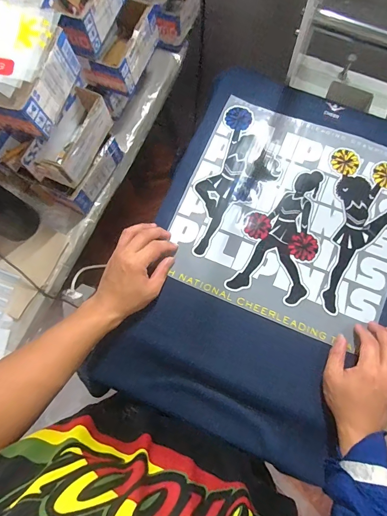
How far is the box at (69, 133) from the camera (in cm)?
58.9
